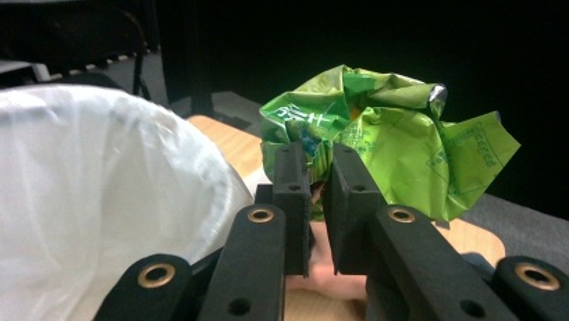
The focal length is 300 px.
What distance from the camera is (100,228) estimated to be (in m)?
0.24

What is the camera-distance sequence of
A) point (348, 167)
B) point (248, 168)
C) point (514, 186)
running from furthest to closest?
point (514, 186) → point (248, 168) → point (348, 167)

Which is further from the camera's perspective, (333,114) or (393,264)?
(333,114)

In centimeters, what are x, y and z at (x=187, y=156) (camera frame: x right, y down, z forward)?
(-5.6, -0.2, 17.5)

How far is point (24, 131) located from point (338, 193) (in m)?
0.22

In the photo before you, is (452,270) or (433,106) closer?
(452,270)

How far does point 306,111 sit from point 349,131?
0.02 metres

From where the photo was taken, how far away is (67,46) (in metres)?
0.83

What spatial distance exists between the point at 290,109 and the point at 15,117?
7.20 inches

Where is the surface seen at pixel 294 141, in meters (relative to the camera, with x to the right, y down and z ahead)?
(0.004, -0.008, 0.125)

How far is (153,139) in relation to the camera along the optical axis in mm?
192

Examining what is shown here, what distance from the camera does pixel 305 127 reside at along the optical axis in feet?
0.41

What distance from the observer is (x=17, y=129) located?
19.5 centimetres

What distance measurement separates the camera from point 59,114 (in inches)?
7.92

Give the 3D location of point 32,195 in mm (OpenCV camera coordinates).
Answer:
(-179, 25, 213)

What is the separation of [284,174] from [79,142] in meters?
0.19

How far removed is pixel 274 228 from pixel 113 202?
205mm

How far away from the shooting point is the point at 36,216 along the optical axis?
8.64 inches

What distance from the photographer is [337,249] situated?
0.09 meters

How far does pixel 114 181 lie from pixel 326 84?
0.17 metres

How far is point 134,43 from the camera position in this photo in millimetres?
918

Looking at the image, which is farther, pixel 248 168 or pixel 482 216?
pixel 482 216

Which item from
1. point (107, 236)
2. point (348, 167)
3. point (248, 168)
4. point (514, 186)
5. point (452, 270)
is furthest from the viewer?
point (514, 186)
